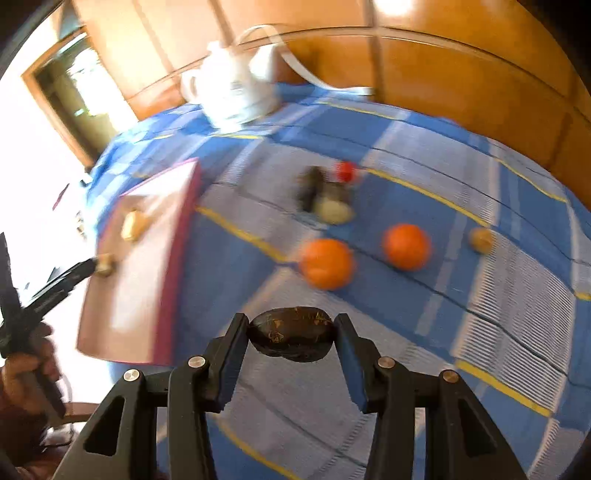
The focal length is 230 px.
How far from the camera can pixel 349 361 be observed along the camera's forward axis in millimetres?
88

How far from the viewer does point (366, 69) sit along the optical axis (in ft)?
1.022

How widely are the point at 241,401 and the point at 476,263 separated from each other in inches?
9.80

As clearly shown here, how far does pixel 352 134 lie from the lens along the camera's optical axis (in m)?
0.296

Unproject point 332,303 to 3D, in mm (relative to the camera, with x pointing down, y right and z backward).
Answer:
(38, 35, -186)

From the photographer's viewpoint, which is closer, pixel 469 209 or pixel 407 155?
pixel 469 209

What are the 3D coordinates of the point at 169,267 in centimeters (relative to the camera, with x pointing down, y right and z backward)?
(1.0, -12.8, -21.5)

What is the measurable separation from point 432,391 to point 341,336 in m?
0.051

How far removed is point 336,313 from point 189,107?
828mm

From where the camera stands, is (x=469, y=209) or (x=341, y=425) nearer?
(x=341, y=425)

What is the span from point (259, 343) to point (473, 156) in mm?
365

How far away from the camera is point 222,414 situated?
0.153 m

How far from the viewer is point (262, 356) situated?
17.3 cm

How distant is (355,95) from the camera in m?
0.361

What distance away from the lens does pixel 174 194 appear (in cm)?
32.0

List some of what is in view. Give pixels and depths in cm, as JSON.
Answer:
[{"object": "dark brown fruit", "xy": [292, 338], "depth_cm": 10.1}, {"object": "red tomato", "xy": [345, 170], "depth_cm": 23.6}, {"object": "small tan fruit", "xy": [481, 240], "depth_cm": 16.0}, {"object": "cut dark fruit", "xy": [329, 203], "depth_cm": 20.2}, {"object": "pink-rimmed tray", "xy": [138, 283], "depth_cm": 24.6}]

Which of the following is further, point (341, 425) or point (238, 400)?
point (238, 400)

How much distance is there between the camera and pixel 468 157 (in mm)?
229
